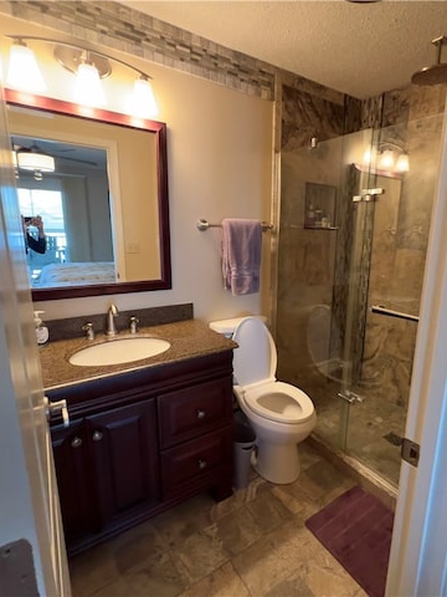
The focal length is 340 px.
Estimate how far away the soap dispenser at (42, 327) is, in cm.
150.7
